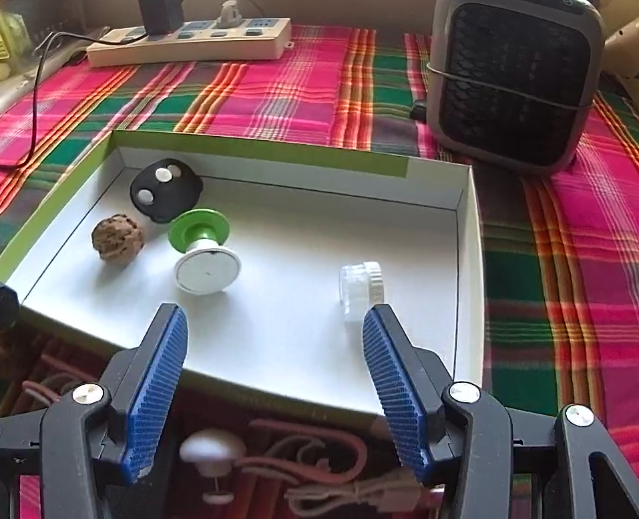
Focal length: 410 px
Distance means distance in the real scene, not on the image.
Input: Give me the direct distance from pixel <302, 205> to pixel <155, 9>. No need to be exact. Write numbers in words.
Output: three hundred thirty-one millimetres
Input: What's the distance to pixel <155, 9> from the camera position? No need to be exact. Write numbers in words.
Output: three hundred seventy-eight millimetres
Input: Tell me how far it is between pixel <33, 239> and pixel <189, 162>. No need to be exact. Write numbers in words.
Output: one hundred fourteen millimetres
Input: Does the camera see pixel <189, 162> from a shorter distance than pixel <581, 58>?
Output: no
